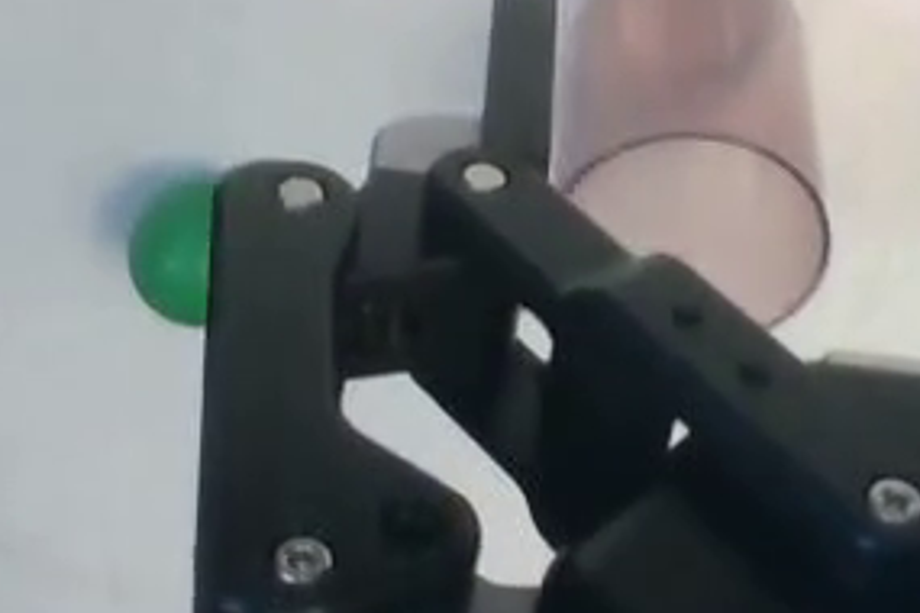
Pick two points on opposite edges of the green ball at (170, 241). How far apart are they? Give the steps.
Real span ~ 4.0 cm
Endpoints: (166, 319), (174, 184)
Span in pixels = sqrt((174 - 166)**2 + (319 - 184)**2) = 135 px
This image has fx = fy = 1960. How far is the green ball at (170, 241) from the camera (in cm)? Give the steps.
Depth = focal length * real span / span in pixels = 1960 * 4.0 / 135 = 58.1 cm
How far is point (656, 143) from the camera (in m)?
0.455
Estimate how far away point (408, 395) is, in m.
0.650
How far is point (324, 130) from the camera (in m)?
0.575
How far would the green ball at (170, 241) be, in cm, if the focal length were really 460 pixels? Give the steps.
Depth = focal length * real span / span in pixels = 460 * 4.0 / 135 = 13.6 cm
